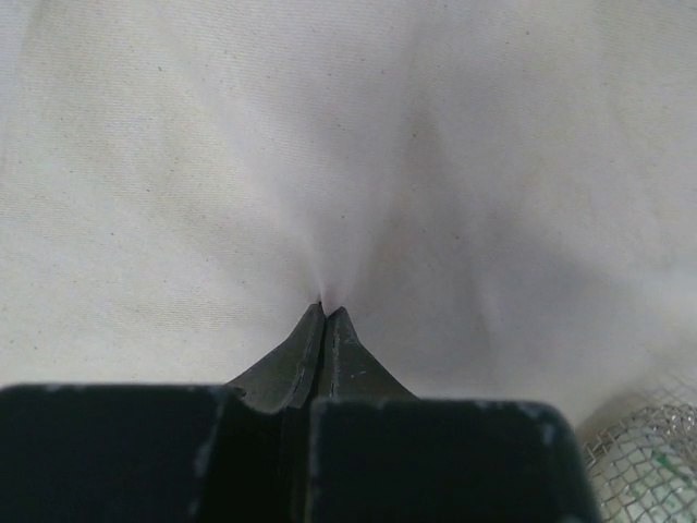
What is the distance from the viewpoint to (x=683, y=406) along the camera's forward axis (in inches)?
6.26

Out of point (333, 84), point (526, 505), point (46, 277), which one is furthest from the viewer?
point (46, 277)

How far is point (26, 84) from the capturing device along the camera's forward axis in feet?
0.401

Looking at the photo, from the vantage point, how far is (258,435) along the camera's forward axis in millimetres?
44

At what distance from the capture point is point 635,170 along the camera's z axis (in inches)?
5.15

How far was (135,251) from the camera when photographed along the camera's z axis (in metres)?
0.142

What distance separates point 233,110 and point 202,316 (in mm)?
72

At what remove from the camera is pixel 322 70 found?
0.396 ft

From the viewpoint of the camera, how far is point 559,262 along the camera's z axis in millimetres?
143

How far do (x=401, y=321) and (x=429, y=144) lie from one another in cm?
6.2

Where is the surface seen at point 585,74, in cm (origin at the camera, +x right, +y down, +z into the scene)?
(6.8, -5.4, 12.1)

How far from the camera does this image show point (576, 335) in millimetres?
154

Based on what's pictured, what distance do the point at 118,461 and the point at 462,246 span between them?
0.413ft

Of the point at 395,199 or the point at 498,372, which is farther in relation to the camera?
the point at 498,372

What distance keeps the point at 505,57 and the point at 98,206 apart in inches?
5.20

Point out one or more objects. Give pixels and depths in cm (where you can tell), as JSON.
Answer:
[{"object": "tray mesh", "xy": [643, 452]}, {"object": "cloth", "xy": [162, 165], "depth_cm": 13.1}]

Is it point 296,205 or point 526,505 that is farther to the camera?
point 296,205

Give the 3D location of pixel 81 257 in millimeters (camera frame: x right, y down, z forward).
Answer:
(-90, -2, 143)
